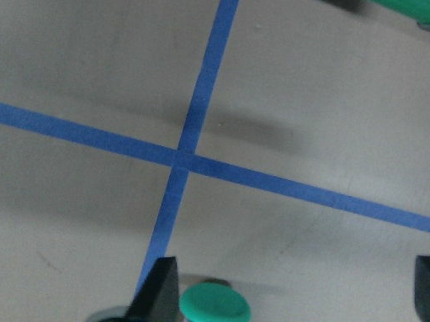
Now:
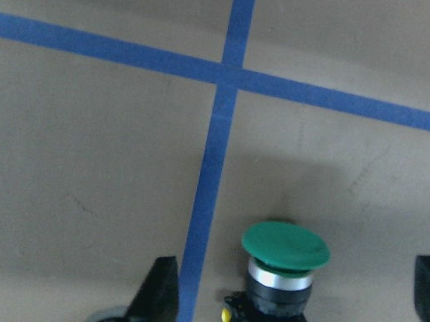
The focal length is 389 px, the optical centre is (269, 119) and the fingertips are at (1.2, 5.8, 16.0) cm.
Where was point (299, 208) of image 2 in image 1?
[233, 272]
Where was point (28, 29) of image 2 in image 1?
[16, 116]
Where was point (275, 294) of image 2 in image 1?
out of view
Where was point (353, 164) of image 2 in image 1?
[282, 236]
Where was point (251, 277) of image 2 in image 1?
out of view
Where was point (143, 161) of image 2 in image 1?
[103, 228]
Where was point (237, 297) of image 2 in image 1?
out of view
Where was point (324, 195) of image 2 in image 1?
[255, 262]
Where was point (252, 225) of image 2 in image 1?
[191, 287]
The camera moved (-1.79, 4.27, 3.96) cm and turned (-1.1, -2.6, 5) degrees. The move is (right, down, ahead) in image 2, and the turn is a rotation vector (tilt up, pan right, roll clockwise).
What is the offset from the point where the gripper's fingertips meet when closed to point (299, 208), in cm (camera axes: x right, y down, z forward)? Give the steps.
In image 1: (233, 272)
Lens distortion: small
Corrected for the turn = (233, 272) rotated by (1.1, 2.6, -5) degrees = (264, 265)
Parallax in y = 265 - 208 = 57 px
Pixels from centre = 265 - 119 = 146 px
Depth = (focal length * move down - pixels from centre * move ahead) / parallax = (389 * 4.27 - 146 * 3.96) / 57 = (1661.03 - 578.16) / 57 = 1082.87 / 57 = 19.0 cm
Right of the camera = (x - centre x) * depth / focal length = (299 - 269) * 19.0 / 389 = 1.5 cm
Down from the camera = (y - centre y) * depth / focal length = (208 - 119) * 19.0 / 389 = 4.3 cm
Offset = (right, down, depth) - fingertips = (1.5, 4.3, 19.0) - (1.2, 5.8, 16.0) = (0.3, -1.5, 3.0) cm
Between the fingers? no
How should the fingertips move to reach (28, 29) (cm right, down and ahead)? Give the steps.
In image 1: (16, 116)
Lens distortion: small
Corrected for the turn = (16, 116) rotated by (1.1, 2.6, -5) degrees = (41, 129)
Parallax in y = 129 - 29 = 100 px
Pixels from centre = 129 - 119 = 10 px
Depth = (focal length * move down - pixels from centre * move ahead) / parallax = (389 * 4.27 - 10 * 3.96) / 100 = (1661.03 - 39.6) / 100 = 1621.43 / 100 = 16.2 cm
Right of the camera = (x - centre x) * depth / focal length = (28 - 269) * 16.2 / 389 = -10.0 cm
Down from the camera = (y - centre y) * depth / focal length = (29 - 119) * 16.2 / 389 = -3.7 cm
Offset = (right, down, depth) - fingertips = (-10.0, -3.7, 16.2) - (1.2, 5.8, 16.0) = (-11.2, -9.5, 0.2) cm
Between the fingers? no
